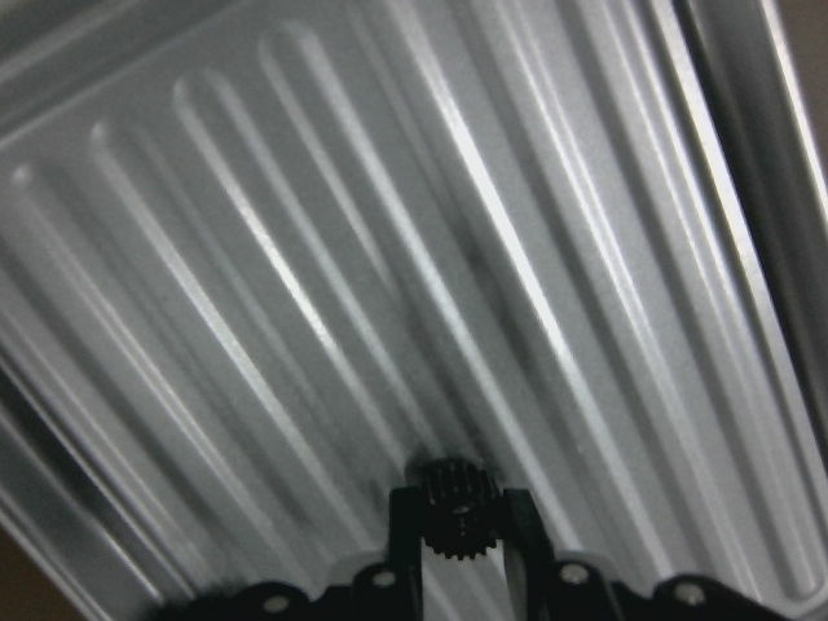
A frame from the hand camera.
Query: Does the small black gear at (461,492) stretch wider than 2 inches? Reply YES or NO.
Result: NO
